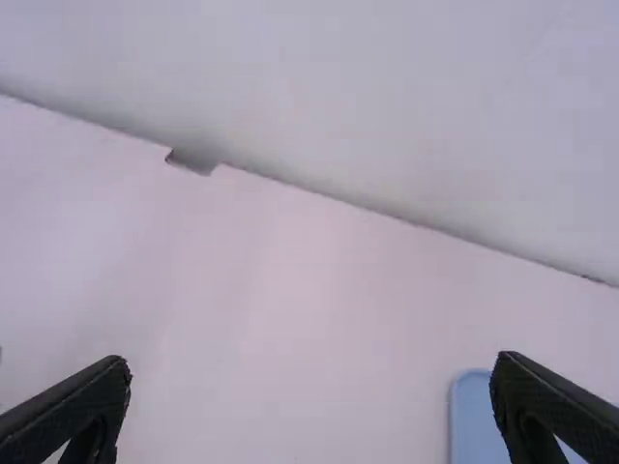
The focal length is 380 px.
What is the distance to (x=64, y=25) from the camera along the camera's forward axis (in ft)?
1.497

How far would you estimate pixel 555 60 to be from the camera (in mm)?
352

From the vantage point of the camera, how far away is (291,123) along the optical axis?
47.4 cm

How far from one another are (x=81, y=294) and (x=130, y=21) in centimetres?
31.2

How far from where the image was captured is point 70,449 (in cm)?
8.1

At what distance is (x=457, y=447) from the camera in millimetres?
334

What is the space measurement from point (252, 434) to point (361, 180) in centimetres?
32.9

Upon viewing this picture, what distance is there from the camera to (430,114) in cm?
42.0

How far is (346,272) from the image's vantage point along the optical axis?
44.2cm

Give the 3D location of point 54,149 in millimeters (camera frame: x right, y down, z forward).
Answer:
(-325, -111, 477)

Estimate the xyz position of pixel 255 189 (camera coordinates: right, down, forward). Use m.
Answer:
(-0.072, -0.061, 0.499)

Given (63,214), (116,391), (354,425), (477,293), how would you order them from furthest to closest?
(477,293), (63,214), (354,425), (116,391)

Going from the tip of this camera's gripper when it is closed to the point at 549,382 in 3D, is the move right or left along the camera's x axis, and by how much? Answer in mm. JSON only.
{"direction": "right", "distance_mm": 46}

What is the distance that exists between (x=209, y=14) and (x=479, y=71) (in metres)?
0.289

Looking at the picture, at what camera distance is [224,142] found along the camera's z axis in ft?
1.712

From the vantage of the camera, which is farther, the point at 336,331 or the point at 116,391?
the point at 336,331

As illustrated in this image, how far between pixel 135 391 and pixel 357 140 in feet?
1.168

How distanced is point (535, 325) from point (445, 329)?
0.393 feet

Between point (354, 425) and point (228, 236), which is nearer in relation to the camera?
point (354, 425)

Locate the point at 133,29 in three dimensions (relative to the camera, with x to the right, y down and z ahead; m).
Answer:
(-0.206, -0.242, 0.438)

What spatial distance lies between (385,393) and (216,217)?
270mm

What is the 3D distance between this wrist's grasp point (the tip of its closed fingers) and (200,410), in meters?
0.267

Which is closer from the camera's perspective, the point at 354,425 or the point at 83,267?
the point at 354,425

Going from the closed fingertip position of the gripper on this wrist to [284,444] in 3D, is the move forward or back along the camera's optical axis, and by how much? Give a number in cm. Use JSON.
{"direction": "forward", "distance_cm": 22.0}

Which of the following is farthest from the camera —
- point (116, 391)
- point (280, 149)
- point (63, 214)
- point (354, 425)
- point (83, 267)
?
point (280, 149)

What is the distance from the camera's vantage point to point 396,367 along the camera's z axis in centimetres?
37.7

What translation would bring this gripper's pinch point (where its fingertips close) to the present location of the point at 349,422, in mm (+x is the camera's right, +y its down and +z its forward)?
(34, 131, 240)
